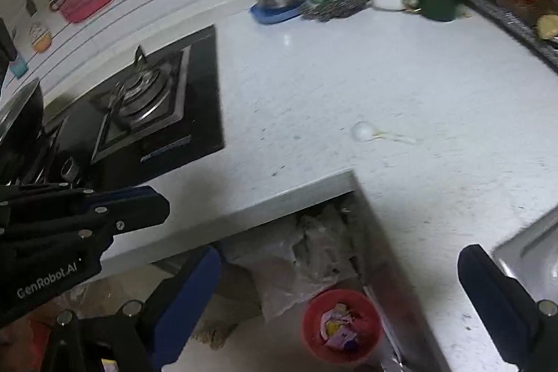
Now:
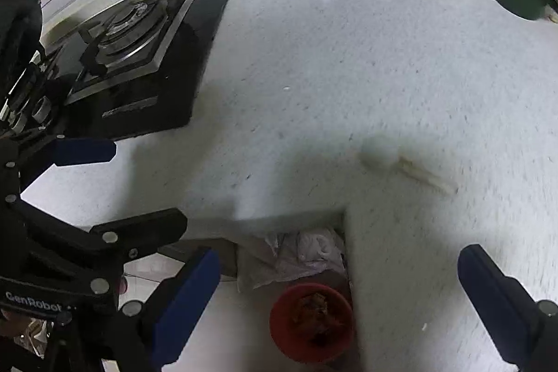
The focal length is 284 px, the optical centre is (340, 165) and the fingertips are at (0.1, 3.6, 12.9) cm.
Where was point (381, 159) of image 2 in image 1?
[368, 135]
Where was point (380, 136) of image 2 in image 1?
[362, 122]
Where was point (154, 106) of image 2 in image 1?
[190, 142]
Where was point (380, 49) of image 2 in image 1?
[345, 71]
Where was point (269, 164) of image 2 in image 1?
[294, 156]
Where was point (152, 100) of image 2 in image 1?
[187, 138]
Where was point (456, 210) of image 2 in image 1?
[433, 155]
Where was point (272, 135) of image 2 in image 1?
[289, 139]
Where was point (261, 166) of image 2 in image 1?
[289, 158]
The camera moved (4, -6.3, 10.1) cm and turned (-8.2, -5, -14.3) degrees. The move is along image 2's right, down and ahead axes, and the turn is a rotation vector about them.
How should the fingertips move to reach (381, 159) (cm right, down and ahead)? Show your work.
Match in image 1: (368, 135)
Lens distortion: small
Without the rotation = (368, 135) rotated by (8.2, 5, 14.3) degrees = (406, 104)
Disparity in y = 104 - 159 = -55 px
Pixels from centre = 104 - 165 = -61 px
Depth = (focal length * move down - pixels from centre * move ahead) / disparity = (284 * (-6.3) - (-61) * 10.1) / (-55) = (-1789.2 - (-616.1)) / (-55) = -1173.1 / (-55) = 21.3 cm
Right of the camera = (x - centre x) * depth / focal length = (381 - 340) * 21.3 / 284 = 3.1 cm
Down from the camera = (y - centre y) * depth / focal length = (159 - 165) * 21.3 / 284 = -0.5 cm
From the fingertips = (right, down, depth) - fingertips = (3.1, -0.5, 21.3) - (0.1, 3.6, 12.9) = (3.0, -4.1, 8.4) cm
Between the fingers? no
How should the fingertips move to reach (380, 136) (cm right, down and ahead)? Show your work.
Match in image 1: (362, 122)
Lens distortion: small
Without the rotation = (362, 122) rotated by (8.2, 5, 14.3) degrees = (404, 89)
Disparity in y = 89 - 136 = -47 px
Pixels from centre = 89 - 165 = -76 px
Depth = (focal length * move down - pixels from centre * move ahead) / disparity = (284 * (-6.3) - (-76) * 10.1) / (-47) = (-1789.2 - (-767.6)) / (-47) = -1021.6 / (-47) = 21.7 cm
Right of the camera = (x - centre x) * depth / focal length = (380 - 340) * 21.7 / 284 = 3.1 cm
Down from the camera = (y - centre y) * depth / focal length = (136 - 165) * 21.7 / 284 = -2.2 cm
From the fingertips = (right, down, depth) - fingertips = (3.1, -2.2, 21.7) - (0.1, 3.6, 12.9) = (3.0, -5.8, 8.8) cm
Between the fingers? no
